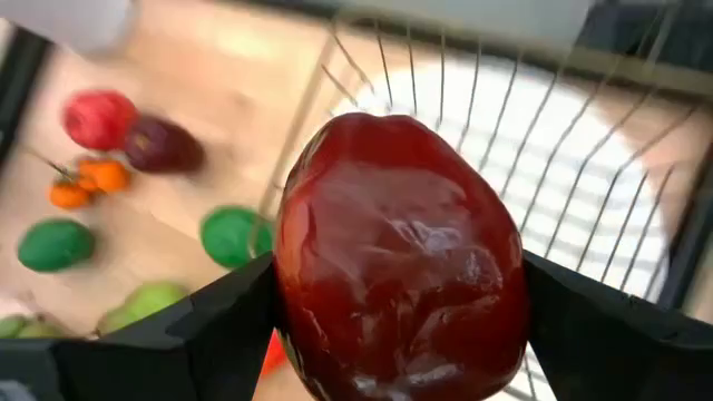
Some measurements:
The depth of the glossy dark red apple at <400, 256> is eight centimetres.
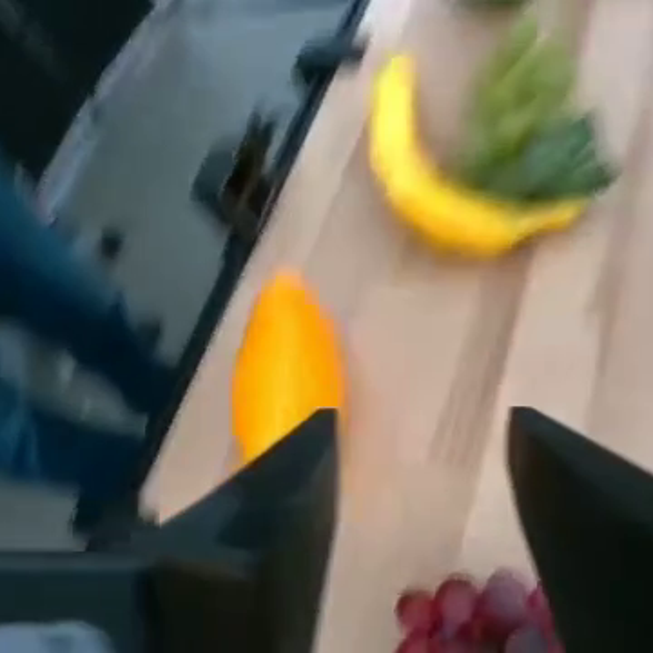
The depth of the purple grapes at <463, 608> is twenty-three centimetres.
